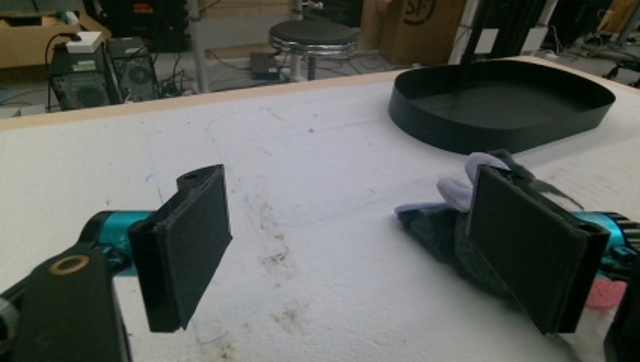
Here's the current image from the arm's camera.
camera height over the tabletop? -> 6.2 inches
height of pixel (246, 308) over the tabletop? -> 0.0 inches
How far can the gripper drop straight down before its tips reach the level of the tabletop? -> 3.3 inches
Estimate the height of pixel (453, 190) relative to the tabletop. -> 1.7 inches
